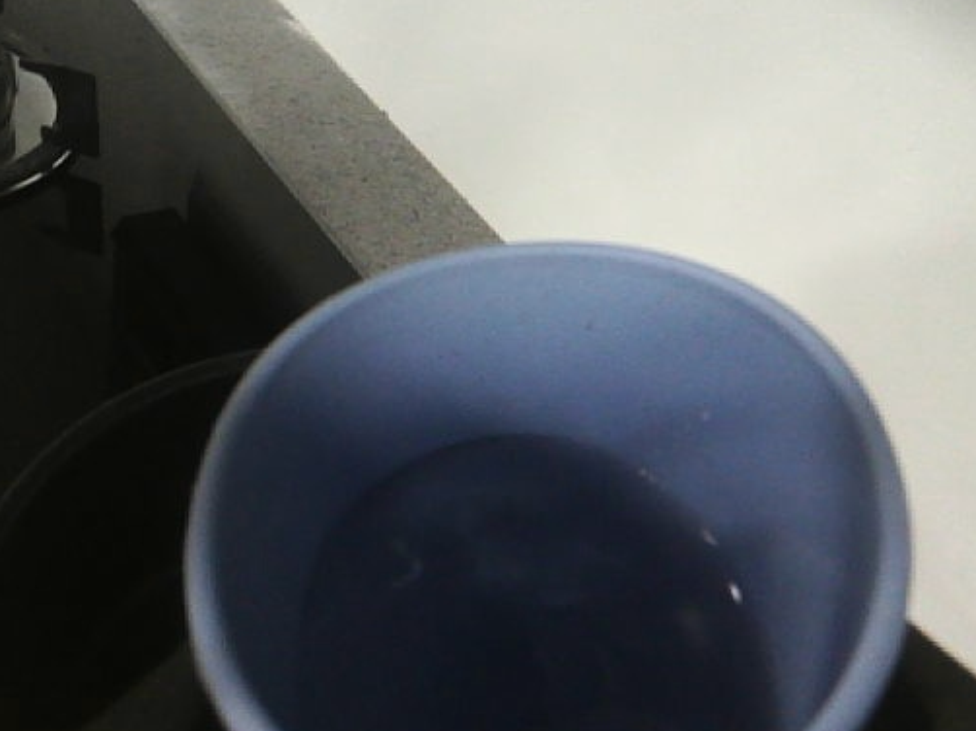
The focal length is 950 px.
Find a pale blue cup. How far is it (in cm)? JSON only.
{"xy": [640, 354], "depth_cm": 12.9}
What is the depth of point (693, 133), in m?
0.444
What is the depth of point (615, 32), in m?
0.456
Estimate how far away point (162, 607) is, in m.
0.282
